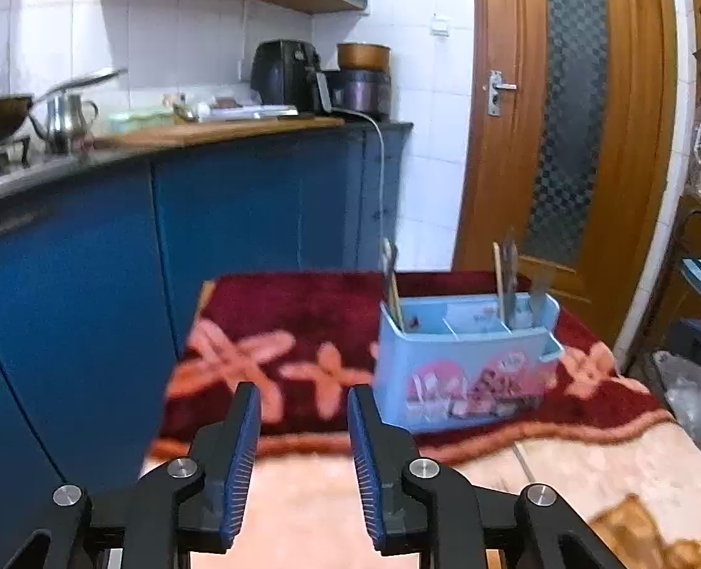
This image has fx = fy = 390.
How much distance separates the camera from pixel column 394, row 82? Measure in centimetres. I'd say 154.6 cm.
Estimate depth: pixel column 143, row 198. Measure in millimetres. 630 mm.
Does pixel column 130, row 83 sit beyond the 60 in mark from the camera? No
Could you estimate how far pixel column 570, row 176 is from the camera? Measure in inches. Maybe 51.8 in.
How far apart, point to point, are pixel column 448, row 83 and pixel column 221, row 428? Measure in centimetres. Just about 167.6 cm.
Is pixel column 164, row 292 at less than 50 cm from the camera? No
